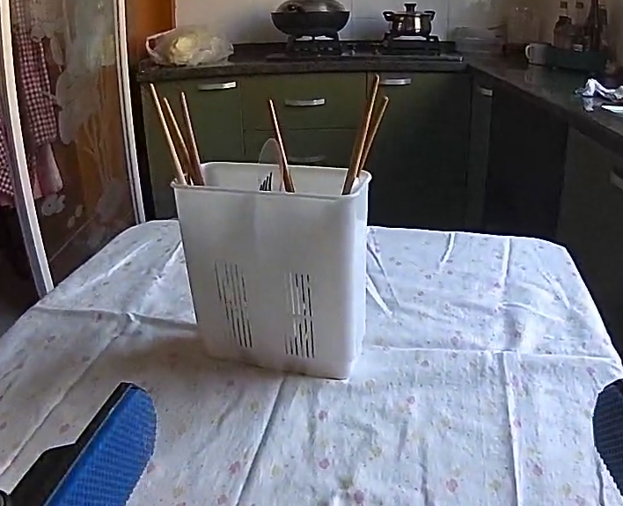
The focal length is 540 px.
how far is it the surface at 16,429 to the surface at 610,183
Answer in cm. Round it. 102 centimeters.
Let me know the depth of the surface at 484,152. Answer in cm. Round it. 183 centimeters.
If I'm looking through this camera, how far away is the surface at 98,247? Answer in cm. Round it. 172 centimeters.
camera to the surface at 176,360 distance pls
Answer in cm. Round it. 46 centimeters.
How far apart, point to point, are the surface at 484,152 and the surface at 619,464? Answer in cm. Round it. 187 centimeters.
